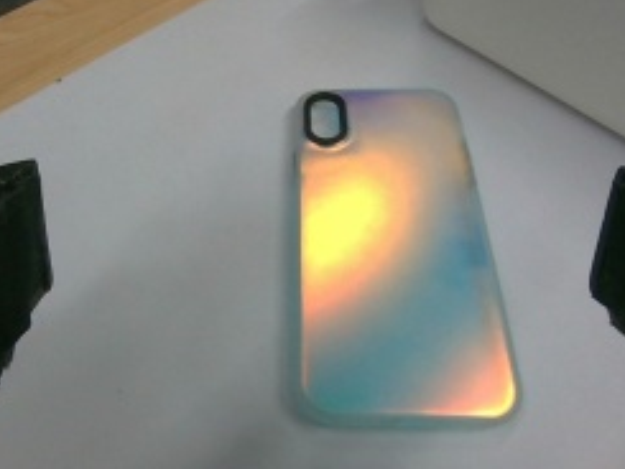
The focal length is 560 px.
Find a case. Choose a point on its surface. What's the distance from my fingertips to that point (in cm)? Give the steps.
Where the fingertips would meet: pixel (315, 200), depth ≈ 11.4 cm
Case: pixel (391, 253), depth ≈ 21.7 cm
Forward = object depth − fingertip depth = 21.7 − 11.4 = 10.3 cm
Right of the fingertips ≈ 3.9 cm
Down from the fingertips ≈ 2.8 cm
Total distance = √(forward² + right² + down²) = √(10.3² + 3.9² + 2.8²) = 11.4 cm
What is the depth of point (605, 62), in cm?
23.4
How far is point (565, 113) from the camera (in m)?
0.264
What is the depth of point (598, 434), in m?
0.179
